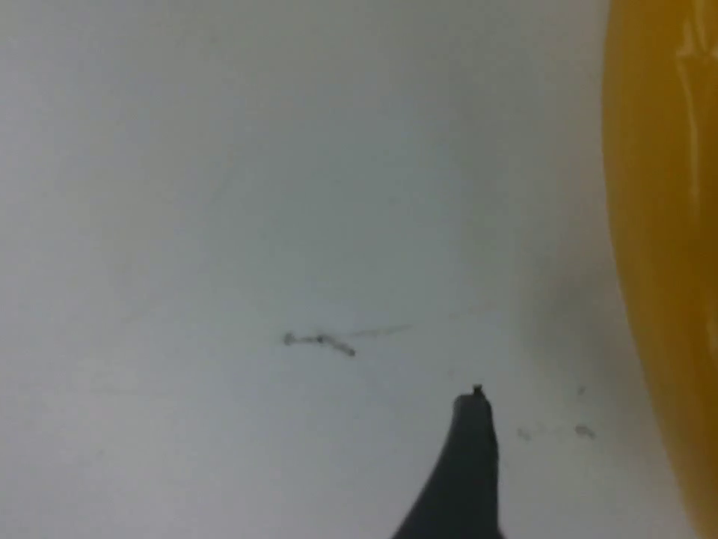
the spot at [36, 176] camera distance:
15.9 cm
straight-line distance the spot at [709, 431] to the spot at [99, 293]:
13.4 cm
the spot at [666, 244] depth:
11.8 cm
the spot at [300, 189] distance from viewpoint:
15.3 cm
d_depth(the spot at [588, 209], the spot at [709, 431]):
2.3 cm
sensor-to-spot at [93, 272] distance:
16.1 cm
